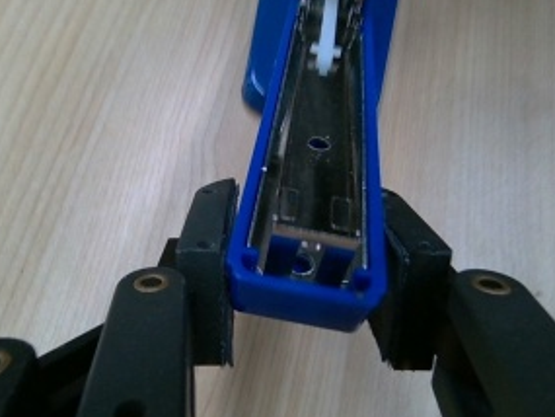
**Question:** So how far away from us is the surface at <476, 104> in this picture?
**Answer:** 16 centimetres

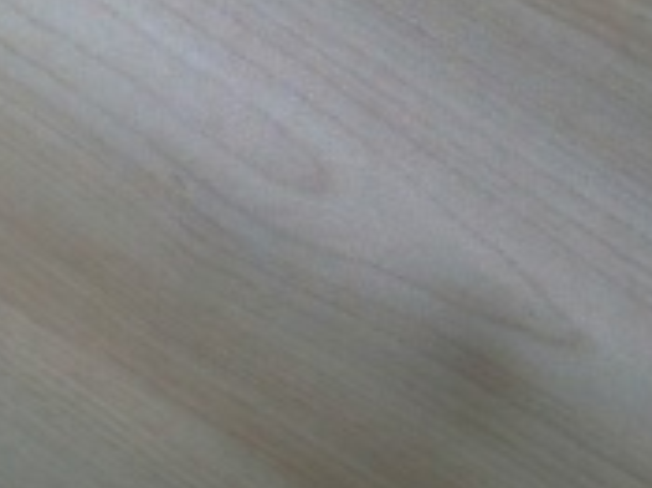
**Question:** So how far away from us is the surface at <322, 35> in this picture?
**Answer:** 14 centimetres

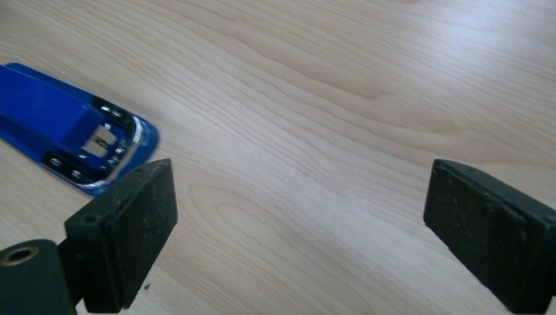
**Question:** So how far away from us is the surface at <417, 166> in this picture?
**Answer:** 18 centimetres

